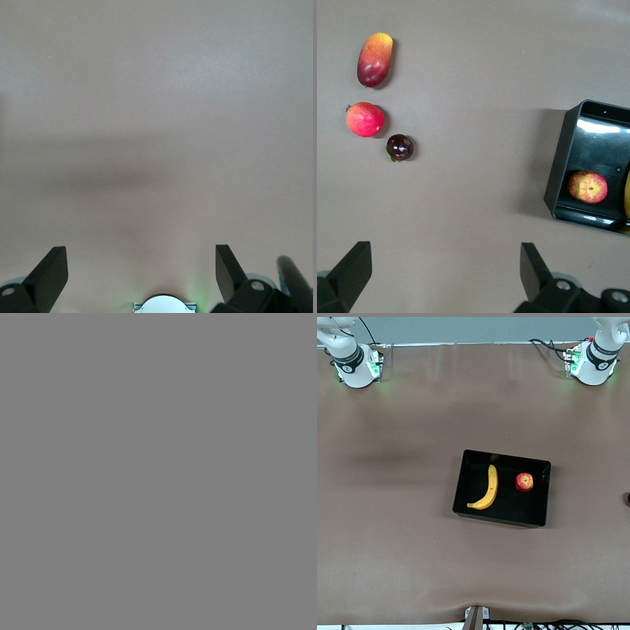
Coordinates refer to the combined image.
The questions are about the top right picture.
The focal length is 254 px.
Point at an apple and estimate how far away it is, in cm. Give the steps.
Location: (587, 188)
Endpoints: (588, 170), (588, 203)
Size in the image = 203 − 170 = 33 px
Actual size ≈ 6.9 cm
Distance = focal length × actual size / size in the image = 254 × 6.9 / 33 = 53.1 cm
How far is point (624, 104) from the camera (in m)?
0.568
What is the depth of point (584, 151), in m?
0.581
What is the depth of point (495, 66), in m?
0.575
